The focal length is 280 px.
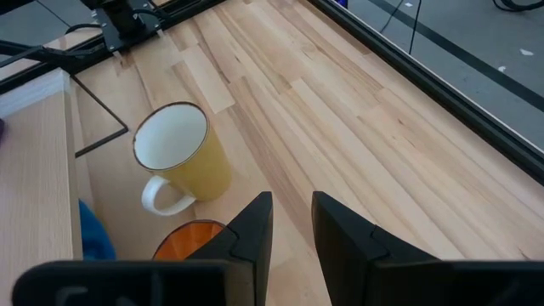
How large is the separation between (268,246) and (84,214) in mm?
423

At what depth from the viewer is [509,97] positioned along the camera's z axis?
1.355 m

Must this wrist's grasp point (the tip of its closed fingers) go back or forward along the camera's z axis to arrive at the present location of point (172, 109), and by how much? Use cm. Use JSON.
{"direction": "forward", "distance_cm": 22.8}

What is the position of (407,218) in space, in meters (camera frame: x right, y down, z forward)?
(0.169, 0.078, 0.338)

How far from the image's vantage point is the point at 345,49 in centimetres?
50.5

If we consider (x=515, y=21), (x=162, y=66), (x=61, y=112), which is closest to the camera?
(x=61, y=112)

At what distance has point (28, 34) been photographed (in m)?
0.818

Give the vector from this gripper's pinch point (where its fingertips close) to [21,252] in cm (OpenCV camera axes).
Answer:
(-22.6, 6.5, 12.6)

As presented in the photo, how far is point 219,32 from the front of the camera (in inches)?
23.56

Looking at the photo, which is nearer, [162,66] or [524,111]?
[162,66]

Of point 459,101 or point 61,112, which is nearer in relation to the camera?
point 61,112

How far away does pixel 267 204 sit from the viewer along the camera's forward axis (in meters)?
0.091

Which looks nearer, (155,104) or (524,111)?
(155,104)

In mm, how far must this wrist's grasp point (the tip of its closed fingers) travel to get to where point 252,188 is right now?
288

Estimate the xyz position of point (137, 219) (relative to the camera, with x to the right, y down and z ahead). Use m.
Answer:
(-0.194, 0.094, 0.398)

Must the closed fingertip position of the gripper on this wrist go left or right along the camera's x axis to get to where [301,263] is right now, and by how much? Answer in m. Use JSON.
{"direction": "right", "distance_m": 0.026}

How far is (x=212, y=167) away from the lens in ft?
1.087

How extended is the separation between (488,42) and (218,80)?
69.40 inches

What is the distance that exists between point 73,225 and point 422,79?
1.594ft

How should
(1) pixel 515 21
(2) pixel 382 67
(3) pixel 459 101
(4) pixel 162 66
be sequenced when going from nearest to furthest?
1. (3) pixel 459 101
2. (2) pixel 382 67
3. (4) pixel 162 66
4. (1) pixel 515 21

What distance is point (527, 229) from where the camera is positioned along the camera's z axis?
0.311 meters

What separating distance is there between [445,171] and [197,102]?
40.8 centimetres

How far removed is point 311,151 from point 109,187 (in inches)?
12.81

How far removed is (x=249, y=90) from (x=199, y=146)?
228mm

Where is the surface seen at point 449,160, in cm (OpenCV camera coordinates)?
(23.9, 0.7, 36.5)

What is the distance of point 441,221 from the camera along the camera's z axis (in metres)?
0.329

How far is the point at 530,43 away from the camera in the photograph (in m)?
1.493
